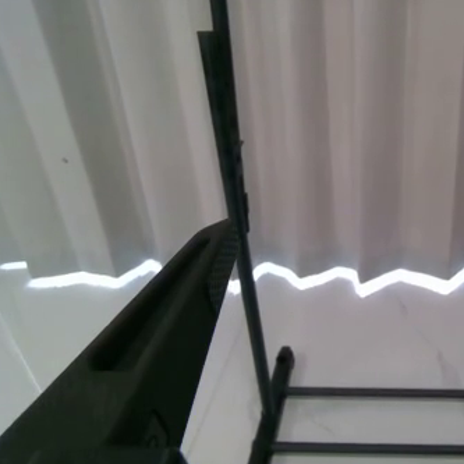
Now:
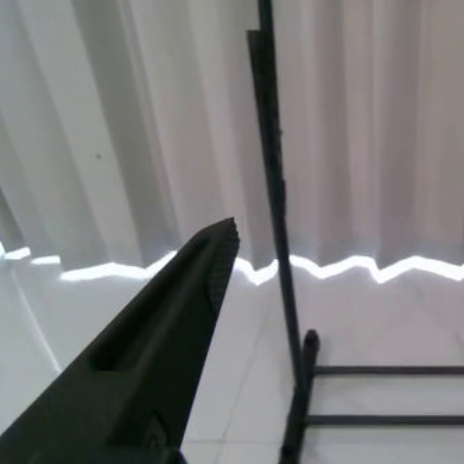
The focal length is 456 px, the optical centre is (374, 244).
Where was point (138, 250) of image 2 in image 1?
[109, 258]
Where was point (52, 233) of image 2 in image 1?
[19, 238]
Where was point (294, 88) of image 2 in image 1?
[274, 92]
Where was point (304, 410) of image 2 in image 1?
[272, 436]
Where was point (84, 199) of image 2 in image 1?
[55, 204]
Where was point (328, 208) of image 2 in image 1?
[309, 217]
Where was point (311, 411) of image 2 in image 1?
[279, 437]
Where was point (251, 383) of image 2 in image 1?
[218, 405]
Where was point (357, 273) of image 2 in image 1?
[339, 286]
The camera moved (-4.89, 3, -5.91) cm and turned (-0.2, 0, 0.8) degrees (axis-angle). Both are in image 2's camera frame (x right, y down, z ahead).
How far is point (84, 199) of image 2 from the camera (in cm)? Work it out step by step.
Match in image 1: (55, 204)
Lens distortion: small
With the camera's turn undone = (55, 204) rotated by (0.2, 0, -0.8) degrees = (54, 207)
Disparity in x = 54 - 84 = -30 px
Pixels from centre = 54 - 374 = -320 px
Depth = (focal length · move right - pixels from centre · move ahead) / disparity = (456 · (-4.89) - (-320) · (-5.91)) / (-30) = (-2229.84 - 1891.2) / (-30) = -4121.04 / (-30) = 137.4 cm
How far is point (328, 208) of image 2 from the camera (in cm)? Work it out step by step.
Match in image 1: (309, 217)
Lens distortion: small
With the camera's turn undone = (309, 217) rotated by (0.2, 0, -0.8) degrees = (309, 216)
Disparity in x = 309 - 328 = -19 px
Pixels from centre = 309 - 374 = -65 px
Depth = (focal length · move right - pixels from centre · move ahead) / disparity = (456 · (-4.89) - (-65) · (-5.91)) / (-19) = (-2229.84 - 384.15) / (-19) = -2613.99 / (-19) = 137.6 cm
